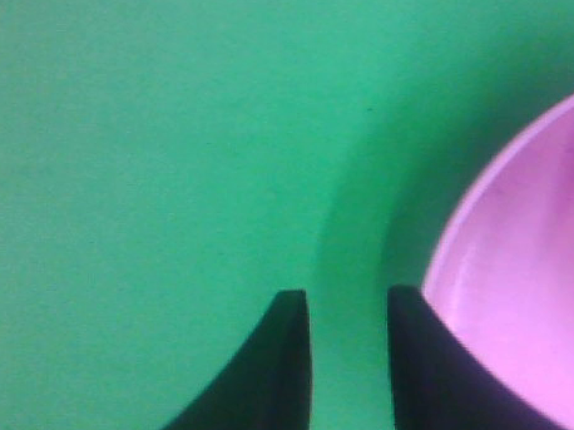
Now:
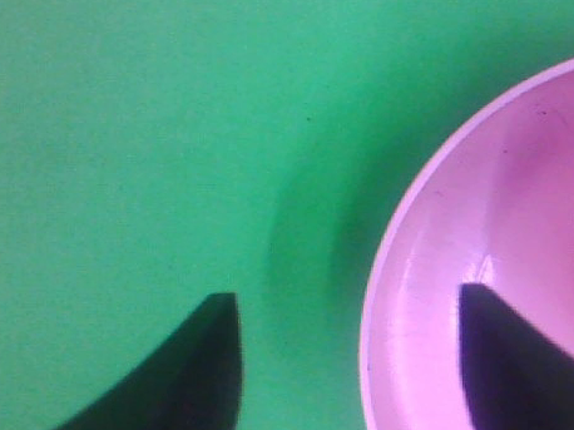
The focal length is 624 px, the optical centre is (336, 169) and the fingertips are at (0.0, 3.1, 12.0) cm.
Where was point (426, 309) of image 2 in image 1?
[480, 308]
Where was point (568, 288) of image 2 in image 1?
out of view
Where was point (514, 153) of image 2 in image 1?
out of view
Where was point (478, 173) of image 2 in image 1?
[539, 172]
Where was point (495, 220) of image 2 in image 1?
[554, 220]
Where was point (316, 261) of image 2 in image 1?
[367, 256]
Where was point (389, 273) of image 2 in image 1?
[447, 271]
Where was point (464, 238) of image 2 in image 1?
[521, 238]
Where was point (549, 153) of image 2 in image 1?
out of view
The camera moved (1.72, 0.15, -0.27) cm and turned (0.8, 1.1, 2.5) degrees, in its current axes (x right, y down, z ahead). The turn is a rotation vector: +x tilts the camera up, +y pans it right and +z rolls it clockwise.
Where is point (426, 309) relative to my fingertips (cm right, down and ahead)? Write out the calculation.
In image 1: (480, 308)
Lens distortion: small
Without the rotation = (480, 308) rotated by (-0.8, -1.1, -2.5) degrees = (474, 310)
Parallax in x = 474 − 426 = 48 px
Pixels from centre = 474 − 336 = 138 px
Depth = (focal length × move right − pixels from centre × move ahead) / parallax = (624 × 1.72 − 138 × (-0.27)) / 48 = (1073.28 − (-37.26)) / 48 = 1110.54 / 48 = 23.1 cm
Right of the camera = (x − centre x) × depth / focal length = (426 − 336) × 23.1 / 624 = 3.3 cm
Down from the camera = (y − centre y) × depth / focal length = (309 − 169) × 23.1 / 624 = 5.2 cm
Offset = (right, down, depth) − fingertips = (3.3, 5.2, 23.1) − (0.0, 3.1, 12.0) = (3.3, 2.1, 11.1) cm
Between the fingers? no
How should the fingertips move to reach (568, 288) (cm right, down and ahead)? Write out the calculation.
In image 1: out of view, so can't triangulate
Depth by eye ≈ 23.5 cm
Right of the camera = (x − centre x) × depth / focal length = (568 − 336) × 23.5 / 624 = 8.7 cm
Down from the camera = (y − centre y) × depth / focal length = (288 − 169) × 23.5 / 624 = 4.5 cm
Offset = (right, down, depth) − fingertips = (8.7, 4.5, 23.5) − (0.0, 3.1, 12.0) = (8.7, 1.4, 11.5) cm
Between the fingers? no
